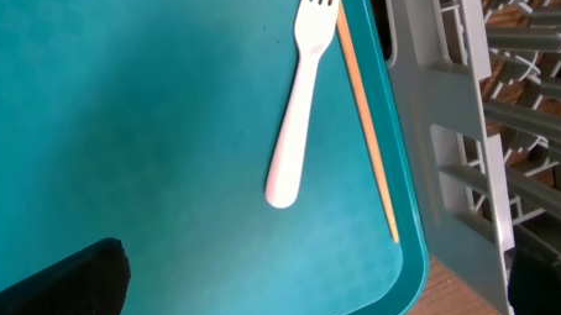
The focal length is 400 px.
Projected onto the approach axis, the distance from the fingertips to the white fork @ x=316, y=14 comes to 186 mm.
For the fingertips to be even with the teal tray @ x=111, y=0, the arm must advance 165 mm.
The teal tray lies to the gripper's left.
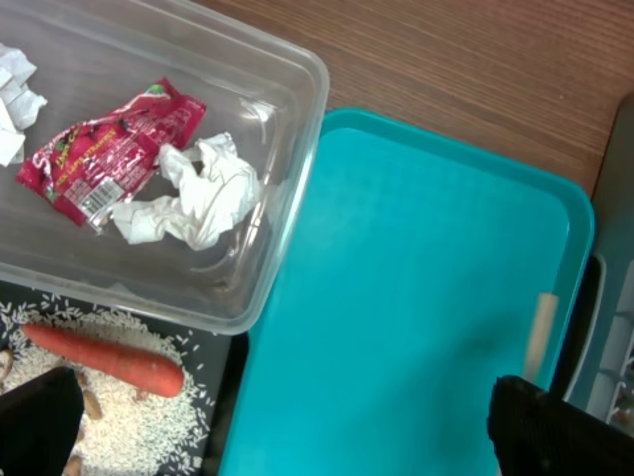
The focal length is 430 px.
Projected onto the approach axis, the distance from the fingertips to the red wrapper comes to 242 mm.
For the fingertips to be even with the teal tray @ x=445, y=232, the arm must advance 292 mm.
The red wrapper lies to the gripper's left.
